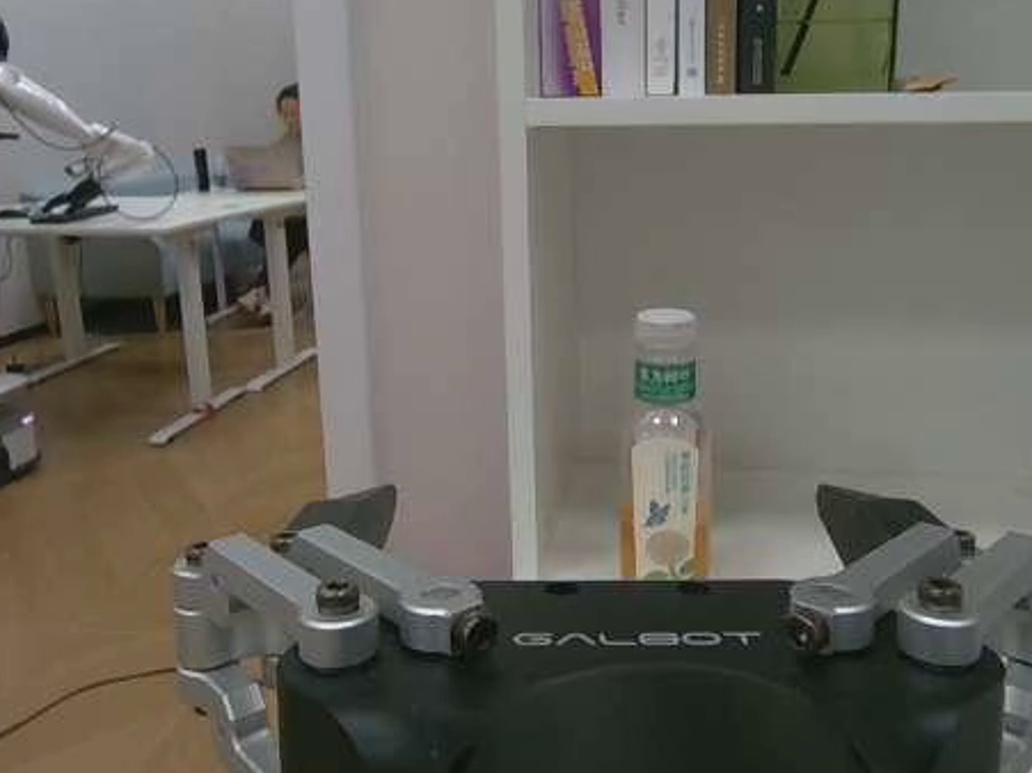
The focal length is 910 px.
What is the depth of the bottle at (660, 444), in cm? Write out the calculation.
True span ≈ 5.4 cm
Endpoints: (625, 444), (708, 444)
Apparent span = 708 − 625 = 83 px
Distance from the camera = focal length × true span / apparent span = 910 × 5.4 / 83 = 59.2 cm
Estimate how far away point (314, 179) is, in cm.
86.6
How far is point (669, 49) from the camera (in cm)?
61.4
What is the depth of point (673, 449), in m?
0.587
